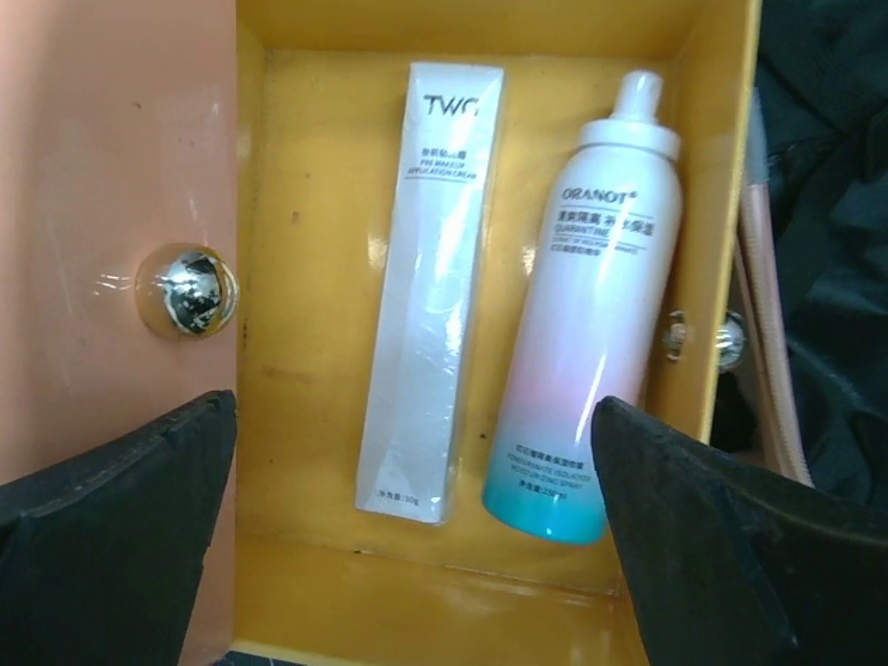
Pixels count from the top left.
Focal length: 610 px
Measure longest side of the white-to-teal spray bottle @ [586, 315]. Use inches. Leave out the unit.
6
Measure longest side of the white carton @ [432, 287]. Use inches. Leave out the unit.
6
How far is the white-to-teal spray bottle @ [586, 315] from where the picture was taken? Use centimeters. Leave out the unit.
19
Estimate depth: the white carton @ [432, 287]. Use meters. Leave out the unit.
0.21
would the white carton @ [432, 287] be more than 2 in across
no
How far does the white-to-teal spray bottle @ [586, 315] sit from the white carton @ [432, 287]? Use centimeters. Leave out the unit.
5
